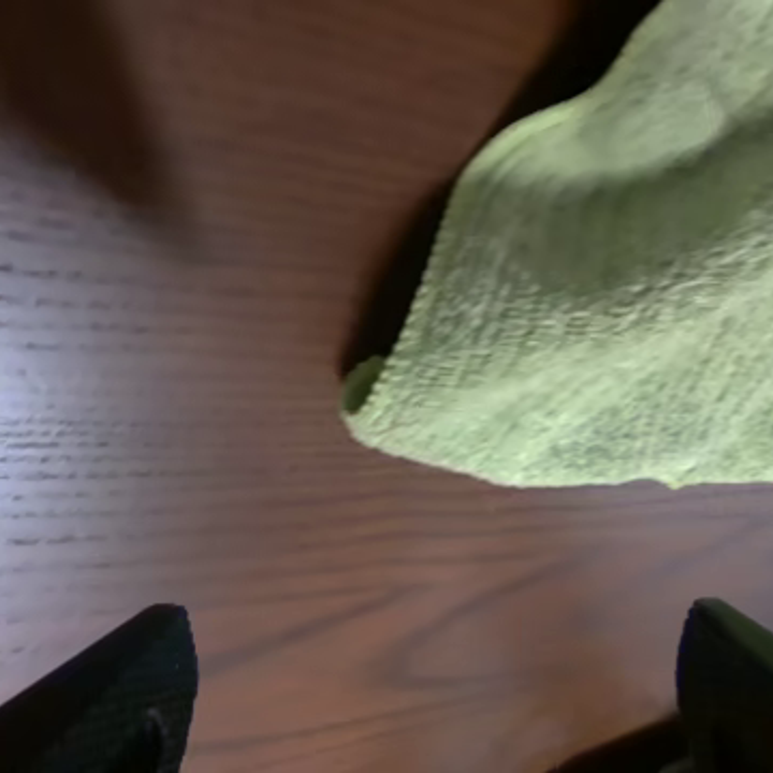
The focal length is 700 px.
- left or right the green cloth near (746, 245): Right.
